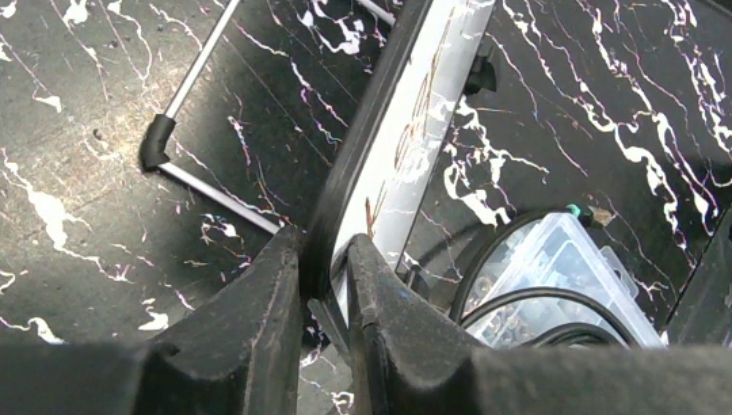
Input: What's the depth of the spot at column 114, row 155 in this frame? Roughly is fine.
Output: The camera is 0.27 metres from the spot at column 114, row 155.
Input: What's the depth of the spot at column 307, row 37 in this frame? Roughly is fine.
Output: The camera is 0.33 metres from the spot at column 307, row 37.
Input: What's the depth of the spot at column 217, row 80 in this frame? Roughly is fine.
Output: The camera is 0.30 metres from the spot at column 217, row 80.
Input: What's the depth of the spot at column 605, row 145 in this frame? Roughly is fine.
Output: The camera is 0.45 metres from the spot at column 605, row 145.
Input: What's the depth of the spot at column 53, row 186 in this frame? Roughly is fine.
Output: The camera is 0.26 metres from the spot at column 53, row 186.
Input: What's the depth of the spot at column 263, row 327 in this frame? Roughly is fine.
Output: The camera is 0.08 metres from the spot at column 263, row 327.
